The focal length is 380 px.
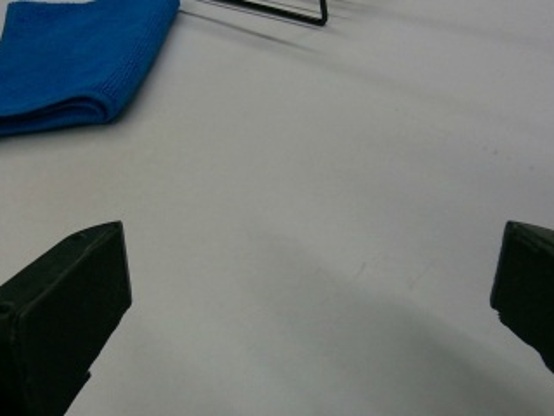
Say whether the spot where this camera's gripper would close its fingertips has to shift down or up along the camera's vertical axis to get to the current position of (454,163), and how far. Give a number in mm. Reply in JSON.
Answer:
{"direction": "up", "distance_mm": 26}

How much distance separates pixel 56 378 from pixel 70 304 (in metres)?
0.013

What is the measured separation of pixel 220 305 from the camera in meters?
0.148

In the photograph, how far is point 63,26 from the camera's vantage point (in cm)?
30.5

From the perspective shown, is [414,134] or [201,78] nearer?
[414,134]

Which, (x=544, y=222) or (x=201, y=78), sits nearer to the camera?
(x=544, y=222)

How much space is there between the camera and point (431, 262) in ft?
0.462

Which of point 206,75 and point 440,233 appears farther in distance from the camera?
point 206,75

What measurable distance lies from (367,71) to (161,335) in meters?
0.174

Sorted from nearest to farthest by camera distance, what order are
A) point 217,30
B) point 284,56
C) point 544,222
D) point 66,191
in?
point 544,222, point 66,191, point 284,56, point 217,30

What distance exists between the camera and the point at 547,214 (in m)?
0.143

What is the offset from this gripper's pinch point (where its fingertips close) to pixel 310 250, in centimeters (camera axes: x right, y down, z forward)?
(0.6, 1.1, 4.2)

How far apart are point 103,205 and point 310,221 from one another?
110 mm

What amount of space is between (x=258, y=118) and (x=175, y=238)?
3.25 inches

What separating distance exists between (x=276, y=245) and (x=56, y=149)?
16.5 centimetres

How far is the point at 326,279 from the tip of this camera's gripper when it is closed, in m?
0.041

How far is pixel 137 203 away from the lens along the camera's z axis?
19.1 cm

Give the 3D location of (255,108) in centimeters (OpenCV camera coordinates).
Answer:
(-1.2, -5.7, 21.7)

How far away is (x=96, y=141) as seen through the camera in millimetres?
230

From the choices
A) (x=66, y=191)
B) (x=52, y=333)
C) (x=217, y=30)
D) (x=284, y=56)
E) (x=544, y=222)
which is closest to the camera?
(x=52, y=333)

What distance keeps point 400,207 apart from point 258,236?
0.061 meters

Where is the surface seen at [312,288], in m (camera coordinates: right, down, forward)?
(0.014, 0.031, 0.145)

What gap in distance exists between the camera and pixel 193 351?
139 mm

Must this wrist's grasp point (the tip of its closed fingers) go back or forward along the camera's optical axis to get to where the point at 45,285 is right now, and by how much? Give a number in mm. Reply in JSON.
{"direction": "back", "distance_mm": 48}

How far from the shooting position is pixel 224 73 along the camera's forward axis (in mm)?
244

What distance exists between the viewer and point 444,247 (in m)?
0.143

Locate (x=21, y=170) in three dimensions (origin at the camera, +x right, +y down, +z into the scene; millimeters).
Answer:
(-157, -23, 228)
